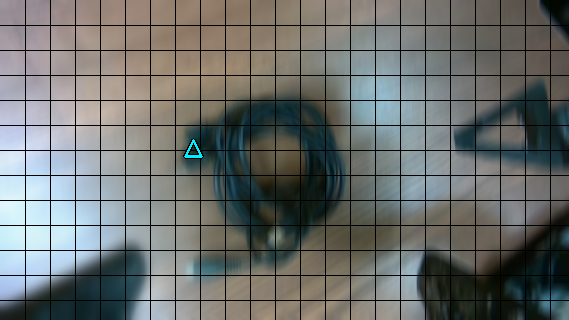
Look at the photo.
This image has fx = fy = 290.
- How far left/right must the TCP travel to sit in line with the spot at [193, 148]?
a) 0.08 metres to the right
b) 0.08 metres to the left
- b
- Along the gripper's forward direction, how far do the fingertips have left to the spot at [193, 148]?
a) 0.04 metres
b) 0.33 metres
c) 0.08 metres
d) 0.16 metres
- d
